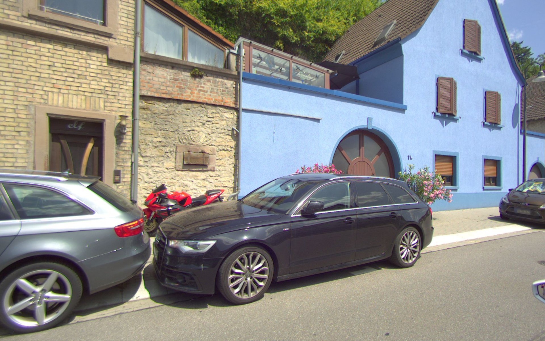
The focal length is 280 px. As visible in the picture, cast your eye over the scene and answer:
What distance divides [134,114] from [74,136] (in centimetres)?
122

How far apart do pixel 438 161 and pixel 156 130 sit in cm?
1116

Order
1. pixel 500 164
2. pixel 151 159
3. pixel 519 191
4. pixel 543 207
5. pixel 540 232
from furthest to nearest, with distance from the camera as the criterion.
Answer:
pixel 500 164 → pixel 519 191 → pixel 543 207 → pixel 540 232 → pixel 151 159

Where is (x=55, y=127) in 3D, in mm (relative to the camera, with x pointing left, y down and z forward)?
(4260, -846, 5435)

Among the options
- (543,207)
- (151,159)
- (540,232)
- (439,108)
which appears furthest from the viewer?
(439,108)

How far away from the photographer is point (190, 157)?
272 inches

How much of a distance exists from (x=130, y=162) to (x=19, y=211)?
3.49 metres

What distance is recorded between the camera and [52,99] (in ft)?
17.4

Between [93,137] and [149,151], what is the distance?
117 centimetres

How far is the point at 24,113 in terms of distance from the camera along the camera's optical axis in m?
5.05

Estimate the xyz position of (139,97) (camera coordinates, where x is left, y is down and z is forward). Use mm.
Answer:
(3114, -1664, 6461)

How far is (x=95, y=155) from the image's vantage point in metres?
5.81

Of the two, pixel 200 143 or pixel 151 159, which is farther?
pixel 200 143

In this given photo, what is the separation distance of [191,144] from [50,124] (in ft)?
9.01

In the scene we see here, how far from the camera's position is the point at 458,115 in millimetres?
12438

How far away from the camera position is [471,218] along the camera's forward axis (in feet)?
31.4

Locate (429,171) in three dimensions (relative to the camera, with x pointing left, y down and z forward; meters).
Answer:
(-5.62, -0.03, 10.17)

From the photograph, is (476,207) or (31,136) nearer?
(31,136)

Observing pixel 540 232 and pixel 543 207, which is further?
pixel 543 207

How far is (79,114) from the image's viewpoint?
5408mm

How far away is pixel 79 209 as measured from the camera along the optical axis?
113 inches

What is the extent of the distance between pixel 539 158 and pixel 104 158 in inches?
841

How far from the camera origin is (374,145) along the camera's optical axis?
11753 mm
